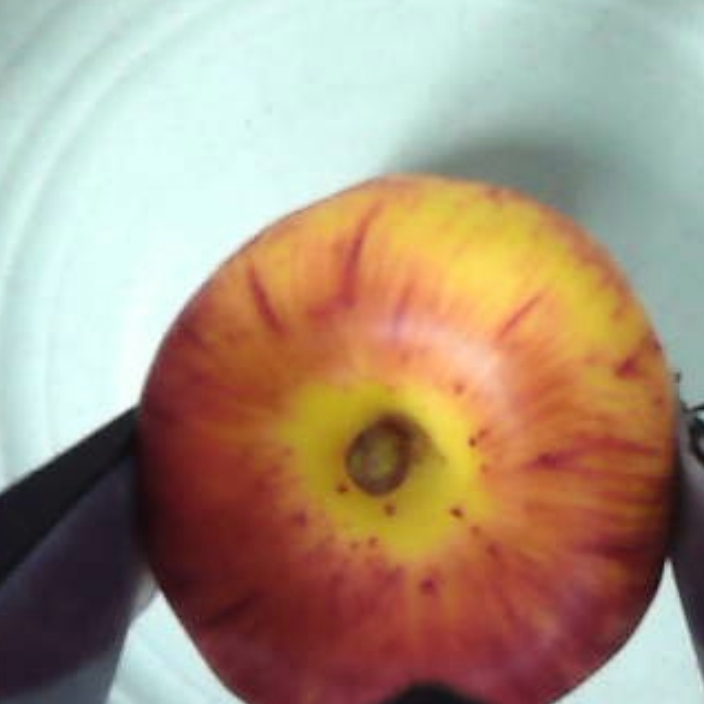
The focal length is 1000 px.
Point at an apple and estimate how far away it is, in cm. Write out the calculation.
Pixel: (408, 408)
Edges: (141, 479), (674, 430)
Apparent size = sqrt((674 - 141)**2 + (479 - 430)**2) = 535 px
Actual size ~ 6.0 cm
Distance from the camera = focal length * actual size / apparent size = 1000 * 6.0 / 535 = 11.2 cm
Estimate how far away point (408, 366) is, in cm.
10.6
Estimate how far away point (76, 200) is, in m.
0.170
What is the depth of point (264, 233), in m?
0.118
